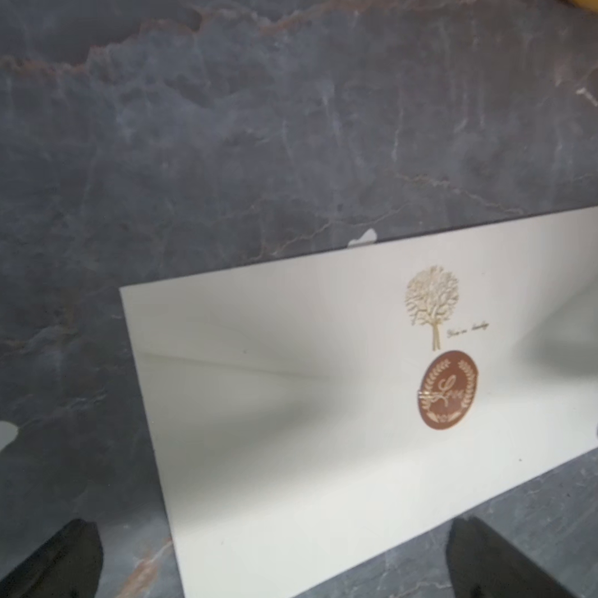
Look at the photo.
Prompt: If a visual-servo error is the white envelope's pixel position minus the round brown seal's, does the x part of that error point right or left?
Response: Left.

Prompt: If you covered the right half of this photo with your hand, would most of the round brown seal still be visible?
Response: No.

